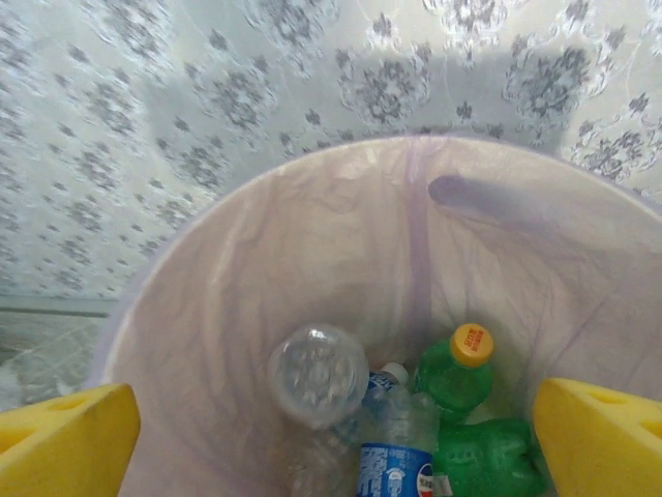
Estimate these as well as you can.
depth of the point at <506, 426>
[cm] 32.6 centimeters
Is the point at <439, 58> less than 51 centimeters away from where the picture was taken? yes
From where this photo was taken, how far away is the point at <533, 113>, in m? 0.292 meters
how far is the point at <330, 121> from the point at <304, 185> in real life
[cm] 9.0 centimeters
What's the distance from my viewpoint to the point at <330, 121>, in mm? 321 millimeters
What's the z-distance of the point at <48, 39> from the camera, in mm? 300 millimeters
